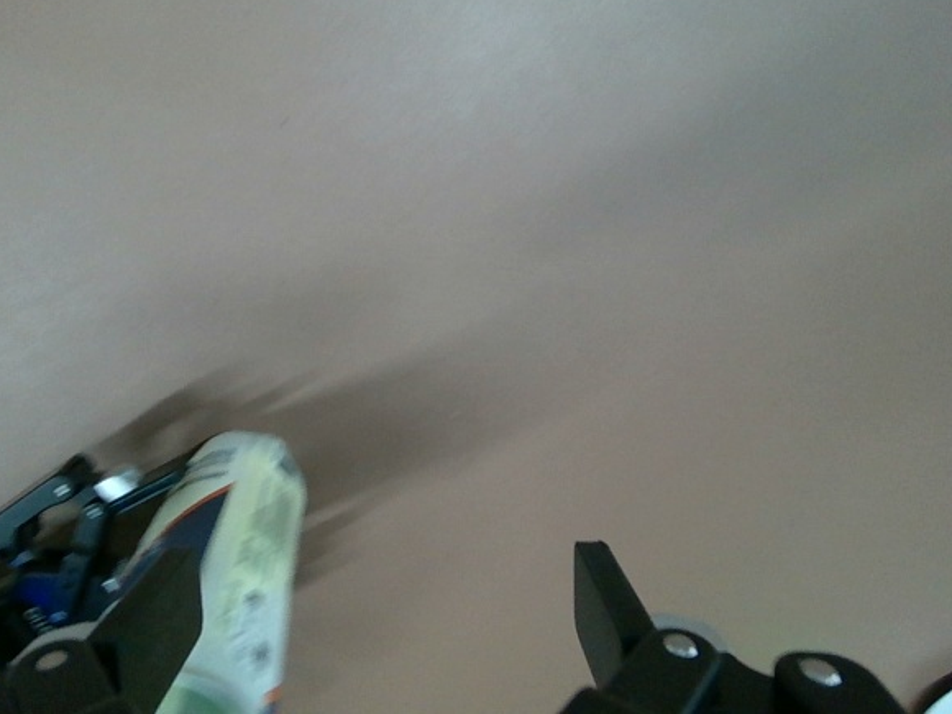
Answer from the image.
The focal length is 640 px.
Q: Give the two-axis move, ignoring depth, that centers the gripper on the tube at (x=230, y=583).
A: That's 7.2 cm to the left and 6.1 cm down.
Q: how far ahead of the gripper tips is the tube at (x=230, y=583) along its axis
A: About 9.5 cm, forward only.
